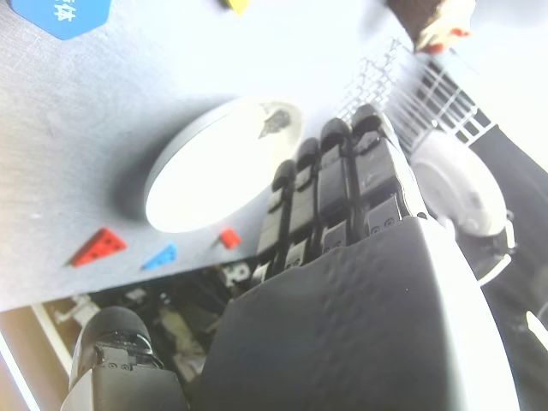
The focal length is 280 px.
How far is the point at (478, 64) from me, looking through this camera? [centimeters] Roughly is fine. 42 centimeters
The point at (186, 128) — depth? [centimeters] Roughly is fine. 23 centimeters
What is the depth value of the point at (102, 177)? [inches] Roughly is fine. 9 inches
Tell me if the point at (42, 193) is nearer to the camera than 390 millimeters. Yes
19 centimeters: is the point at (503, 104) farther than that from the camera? Yes
